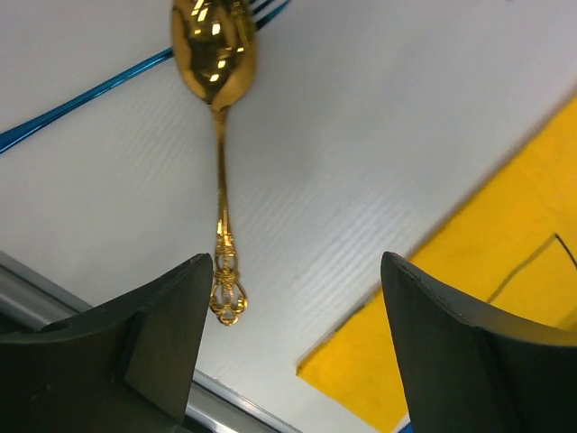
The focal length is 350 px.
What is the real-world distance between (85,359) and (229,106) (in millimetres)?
159

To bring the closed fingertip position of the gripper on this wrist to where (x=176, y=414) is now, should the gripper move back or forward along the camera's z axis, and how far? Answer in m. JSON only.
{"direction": "back", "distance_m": 0.042}

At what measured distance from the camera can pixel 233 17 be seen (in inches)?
6.67

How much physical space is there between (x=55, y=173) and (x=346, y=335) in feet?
0.70

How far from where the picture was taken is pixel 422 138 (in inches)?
8.24

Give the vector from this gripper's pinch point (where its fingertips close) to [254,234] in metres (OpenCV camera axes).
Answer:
(-0.025, -0.008, 0.074)

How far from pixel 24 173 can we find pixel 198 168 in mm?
102

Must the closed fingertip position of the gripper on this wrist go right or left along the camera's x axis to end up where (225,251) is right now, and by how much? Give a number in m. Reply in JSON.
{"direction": "left", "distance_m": 0.044}

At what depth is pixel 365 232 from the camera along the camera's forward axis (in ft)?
0.74

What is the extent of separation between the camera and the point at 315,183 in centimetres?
21.5

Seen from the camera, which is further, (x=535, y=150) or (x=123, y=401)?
(x=535, y=150)

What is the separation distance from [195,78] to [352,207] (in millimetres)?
117

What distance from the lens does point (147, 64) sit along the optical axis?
19.0 centimetres

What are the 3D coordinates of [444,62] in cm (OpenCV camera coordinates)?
(8.6, -8.7, 19.7)

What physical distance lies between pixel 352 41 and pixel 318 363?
0.21 meters

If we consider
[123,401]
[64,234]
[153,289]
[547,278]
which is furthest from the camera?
[547,278]

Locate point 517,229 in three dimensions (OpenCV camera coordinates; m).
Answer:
(0.148, 0.008, 0.229)

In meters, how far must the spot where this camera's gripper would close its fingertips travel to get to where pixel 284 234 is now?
0.07

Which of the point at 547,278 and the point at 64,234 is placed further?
the point at 547,278

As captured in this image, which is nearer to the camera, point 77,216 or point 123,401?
point 123,401

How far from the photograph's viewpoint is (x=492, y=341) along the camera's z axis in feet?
0.21

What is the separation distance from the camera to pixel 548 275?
24.1 cm

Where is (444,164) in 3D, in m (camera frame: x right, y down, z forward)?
(0.093, -0.032, 0.215)

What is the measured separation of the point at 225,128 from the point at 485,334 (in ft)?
0.56

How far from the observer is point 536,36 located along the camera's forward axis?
195 mm

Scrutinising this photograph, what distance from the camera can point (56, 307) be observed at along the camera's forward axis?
0.755 ft

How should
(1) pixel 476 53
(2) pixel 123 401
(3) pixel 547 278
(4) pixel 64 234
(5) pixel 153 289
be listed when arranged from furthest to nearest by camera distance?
(3) pixel 547 278
(4) pixel 64 234
(1) pixel 476 53
(5) pixel 153 289
(2) pixel 123 401
